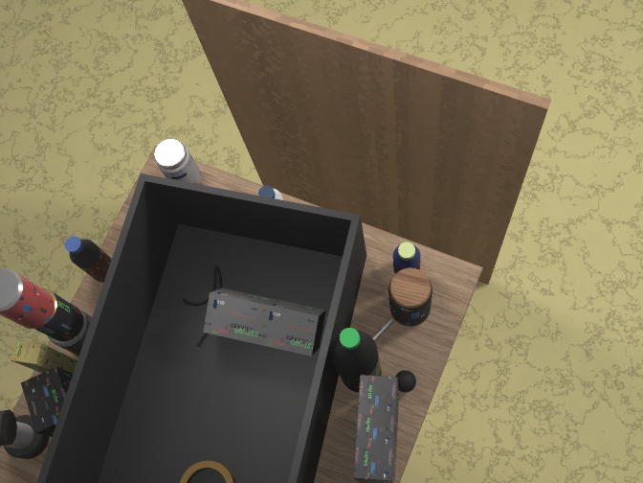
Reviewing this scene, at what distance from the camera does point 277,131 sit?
6.596 feet

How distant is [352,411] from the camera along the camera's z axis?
1451 mm

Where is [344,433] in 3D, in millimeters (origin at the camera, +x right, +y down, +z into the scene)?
(43, 348, 1440)

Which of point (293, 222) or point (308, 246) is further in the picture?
point (308, 246)

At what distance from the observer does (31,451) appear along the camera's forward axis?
1454 millimetres

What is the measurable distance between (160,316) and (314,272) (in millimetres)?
312

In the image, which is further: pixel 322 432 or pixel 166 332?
pixel 166 332

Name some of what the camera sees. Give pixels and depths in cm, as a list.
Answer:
- box [264,321]: 143.5 cm
- bottle [406,257]: 141.6 cm
- ball [406,380]: 142.0 cm

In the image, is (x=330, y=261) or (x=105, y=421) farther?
(x=330, y=261)

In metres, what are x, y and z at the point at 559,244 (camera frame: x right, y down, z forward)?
(0.737, 0.010, 2.450)

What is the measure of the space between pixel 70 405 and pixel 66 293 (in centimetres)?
135.3

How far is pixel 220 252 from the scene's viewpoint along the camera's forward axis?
1.58 meters

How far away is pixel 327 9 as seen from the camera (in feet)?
9.25

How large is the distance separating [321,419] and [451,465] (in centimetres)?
105.2

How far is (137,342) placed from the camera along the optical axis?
1.51 m

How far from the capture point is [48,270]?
2.60 metres

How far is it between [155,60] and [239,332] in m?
1.66

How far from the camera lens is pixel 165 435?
1470 mm
